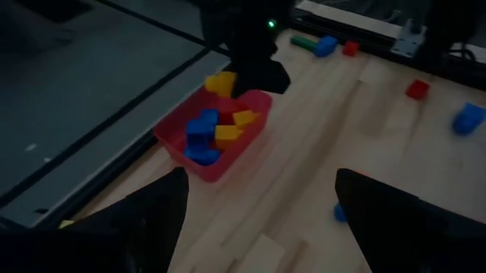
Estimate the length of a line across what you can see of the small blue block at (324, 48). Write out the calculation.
Physical span ~ 6.1 cm
Endpoints: (320, 56), (332, 36)
Span in pixels = sqrt((332 - 320)**2 + (56 - 36)**2) = 23 px
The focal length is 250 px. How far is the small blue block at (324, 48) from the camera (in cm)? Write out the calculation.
Depth = focal length * physical span / span in pixels = 250 * 6.1 / 23 = 66.3 cm
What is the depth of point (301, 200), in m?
0.391
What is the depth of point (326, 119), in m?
0.495
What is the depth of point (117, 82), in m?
1.930
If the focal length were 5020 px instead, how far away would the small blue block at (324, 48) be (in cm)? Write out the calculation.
Depth = focal length * physical span / span in pixels = 5020 * 6.1 / 23 = 1331.4 cm
